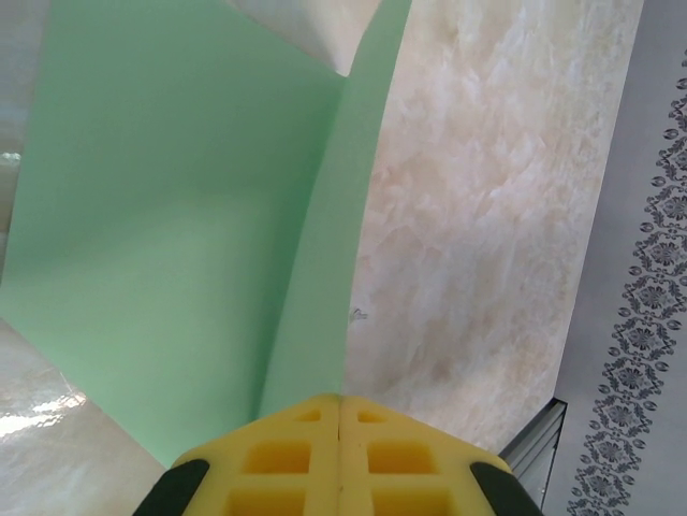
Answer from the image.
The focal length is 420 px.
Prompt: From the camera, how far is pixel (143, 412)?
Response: 14.2 cm

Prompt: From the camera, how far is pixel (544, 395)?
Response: 54.1 cm

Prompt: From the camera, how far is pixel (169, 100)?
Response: 12.5 cm

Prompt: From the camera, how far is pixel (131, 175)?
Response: 12.2 cm

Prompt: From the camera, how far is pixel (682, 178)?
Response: 52.6 cm

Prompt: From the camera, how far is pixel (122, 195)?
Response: 12.2 cm

